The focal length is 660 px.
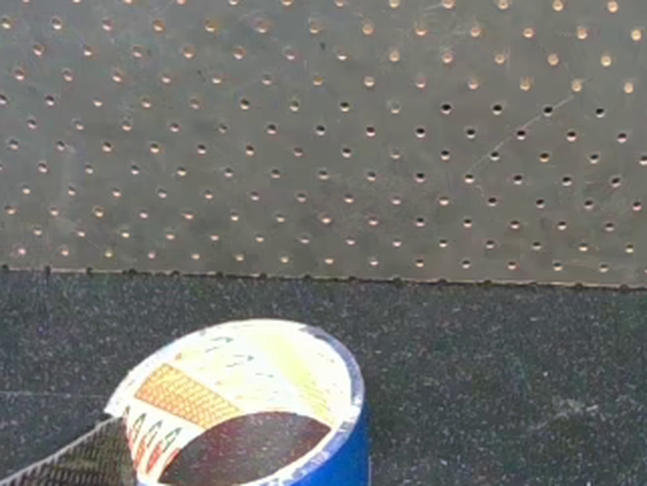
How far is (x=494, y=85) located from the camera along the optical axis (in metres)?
0.324

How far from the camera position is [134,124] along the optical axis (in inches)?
14.91

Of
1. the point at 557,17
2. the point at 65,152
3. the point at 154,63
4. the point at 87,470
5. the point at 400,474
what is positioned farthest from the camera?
the point at 65,152

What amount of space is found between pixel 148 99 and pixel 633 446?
297mm

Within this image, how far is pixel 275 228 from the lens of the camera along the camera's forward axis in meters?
0.397

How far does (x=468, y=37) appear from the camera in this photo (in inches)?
12.40

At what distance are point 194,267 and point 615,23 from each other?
0.904 ft

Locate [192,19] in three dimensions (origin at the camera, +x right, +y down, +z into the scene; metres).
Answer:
(-0.064, -0.112, 0.339)

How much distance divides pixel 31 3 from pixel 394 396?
0.264m

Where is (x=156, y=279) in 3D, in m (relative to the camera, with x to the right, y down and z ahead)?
(-0.092, 0.020, 0.393)

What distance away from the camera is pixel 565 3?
0.297m

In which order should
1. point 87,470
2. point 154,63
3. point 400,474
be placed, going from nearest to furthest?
point 87,470 < point 400,474 < point 154,63

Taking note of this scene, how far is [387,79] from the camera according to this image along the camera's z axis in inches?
13.18

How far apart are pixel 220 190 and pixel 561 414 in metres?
0.222

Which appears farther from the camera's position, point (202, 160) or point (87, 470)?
point (202, 160)

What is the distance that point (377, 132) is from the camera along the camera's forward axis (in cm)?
35.1

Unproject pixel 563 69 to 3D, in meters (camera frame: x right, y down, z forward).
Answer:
(0.119, -0.087, 0.312)

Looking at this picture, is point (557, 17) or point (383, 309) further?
point (383, 309)

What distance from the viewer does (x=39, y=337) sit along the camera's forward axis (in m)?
0.357

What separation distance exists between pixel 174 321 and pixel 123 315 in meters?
0.027

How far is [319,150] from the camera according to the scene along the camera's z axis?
0.364 meters

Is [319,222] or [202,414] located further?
[319,222]

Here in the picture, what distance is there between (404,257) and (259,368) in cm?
13.4
